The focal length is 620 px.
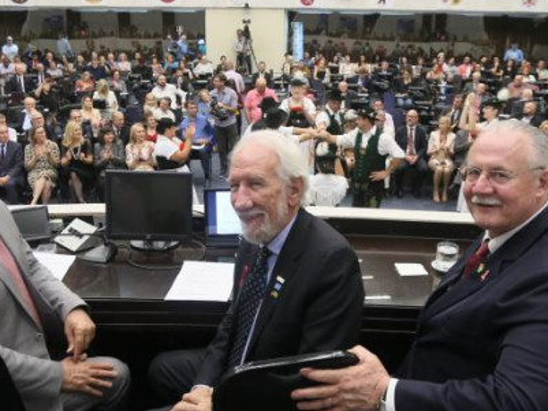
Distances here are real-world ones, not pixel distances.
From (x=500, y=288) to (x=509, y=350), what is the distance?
17 cm

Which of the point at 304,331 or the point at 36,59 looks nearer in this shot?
the point at 304,331

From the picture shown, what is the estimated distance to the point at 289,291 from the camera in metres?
1.82

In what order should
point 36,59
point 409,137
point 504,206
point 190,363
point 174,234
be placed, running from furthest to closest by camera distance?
point 36,59 > point 409,137 > point 174,234 > point 190,363 > point 504,206

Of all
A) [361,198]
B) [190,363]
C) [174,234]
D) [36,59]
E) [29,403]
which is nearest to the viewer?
[29,403]

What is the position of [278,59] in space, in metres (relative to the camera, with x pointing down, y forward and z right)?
(-4.08, 17.28, 0.12)

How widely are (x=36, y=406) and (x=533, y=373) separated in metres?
1.47

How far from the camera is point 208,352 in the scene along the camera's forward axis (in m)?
2.19

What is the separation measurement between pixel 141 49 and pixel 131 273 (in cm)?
1780

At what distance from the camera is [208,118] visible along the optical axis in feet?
28.2

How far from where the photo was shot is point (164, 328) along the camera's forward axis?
100 inches

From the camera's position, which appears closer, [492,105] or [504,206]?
[504,206]

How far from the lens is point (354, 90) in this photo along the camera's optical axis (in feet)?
40.7

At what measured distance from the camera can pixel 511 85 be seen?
10.8 meters

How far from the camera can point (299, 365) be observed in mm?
1477

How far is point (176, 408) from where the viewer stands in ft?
6.01

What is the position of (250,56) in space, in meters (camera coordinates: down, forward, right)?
(-3.96, 16.49, -0.61)

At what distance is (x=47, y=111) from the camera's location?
9.93 metres

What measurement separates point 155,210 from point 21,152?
4106 mm

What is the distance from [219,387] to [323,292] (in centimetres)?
46

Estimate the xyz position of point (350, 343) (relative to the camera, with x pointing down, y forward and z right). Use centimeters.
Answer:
(40, 181, 23)

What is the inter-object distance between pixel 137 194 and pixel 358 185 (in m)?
3.53

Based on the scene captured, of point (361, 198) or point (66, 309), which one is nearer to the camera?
point (66, 309)
